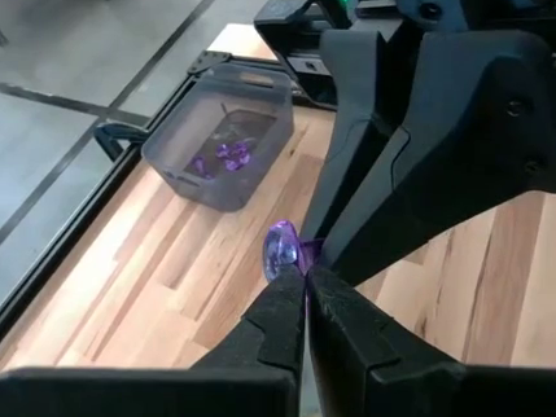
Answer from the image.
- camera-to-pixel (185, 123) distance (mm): 617
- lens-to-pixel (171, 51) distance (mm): 2440
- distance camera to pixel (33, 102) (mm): 2441
